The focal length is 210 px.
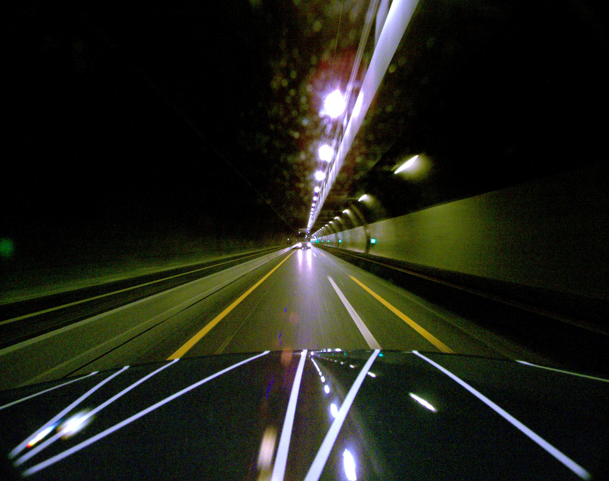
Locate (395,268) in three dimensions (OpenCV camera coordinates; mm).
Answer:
(4822, 1376, 11471)

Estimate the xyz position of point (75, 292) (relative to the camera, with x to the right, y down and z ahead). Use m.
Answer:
(-8.64, 1.84, 8.02)

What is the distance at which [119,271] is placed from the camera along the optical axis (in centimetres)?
1146

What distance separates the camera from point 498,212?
23.2 feet

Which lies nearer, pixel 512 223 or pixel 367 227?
pixel 512 223

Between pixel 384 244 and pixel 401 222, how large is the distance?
3.85 meters

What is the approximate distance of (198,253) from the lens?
65.9 ft

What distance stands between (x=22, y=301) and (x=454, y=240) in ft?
51.3

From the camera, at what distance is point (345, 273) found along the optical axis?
1031cm

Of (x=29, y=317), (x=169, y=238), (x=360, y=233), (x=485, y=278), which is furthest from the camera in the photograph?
(x=360, y=233)

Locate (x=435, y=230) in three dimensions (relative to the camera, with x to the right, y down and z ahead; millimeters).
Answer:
(6515, -612, 10736)

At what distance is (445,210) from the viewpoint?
9643 mm

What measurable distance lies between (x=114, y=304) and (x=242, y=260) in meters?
13.3

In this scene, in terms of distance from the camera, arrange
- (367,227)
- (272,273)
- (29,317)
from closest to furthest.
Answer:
(29,317), (272,273), (367,227)

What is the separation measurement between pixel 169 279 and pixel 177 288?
8.73 feet

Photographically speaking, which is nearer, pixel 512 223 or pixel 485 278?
pixel 512 223

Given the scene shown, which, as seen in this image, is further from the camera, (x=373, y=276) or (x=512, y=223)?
(x=373, y=276)

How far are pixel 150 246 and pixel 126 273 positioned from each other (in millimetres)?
2808

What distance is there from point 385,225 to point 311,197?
14.8 metres

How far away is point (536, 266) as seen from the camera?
599 cm

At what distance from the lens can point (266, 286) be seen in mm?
7930

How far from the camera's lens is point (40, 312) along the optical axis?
5614 millimetres

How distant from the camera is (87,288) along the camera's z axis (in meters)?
8.46
